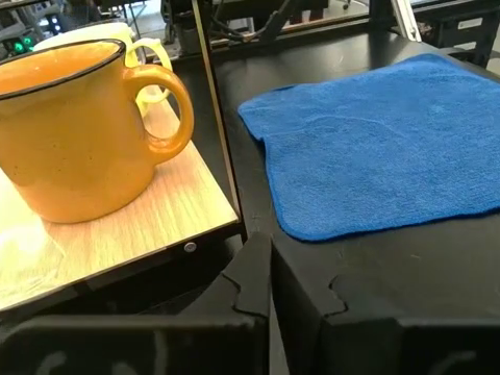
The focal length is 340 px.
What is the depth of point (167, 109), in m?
0.34
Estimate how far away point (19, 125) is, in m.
0.18
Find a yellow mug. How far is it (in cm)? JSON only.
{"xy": [46, 103], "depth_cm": 17.7}
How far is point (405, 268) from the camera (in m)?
0.21
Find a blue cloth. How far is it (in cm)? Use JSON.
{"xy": [407, 144], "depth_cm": 31.1}
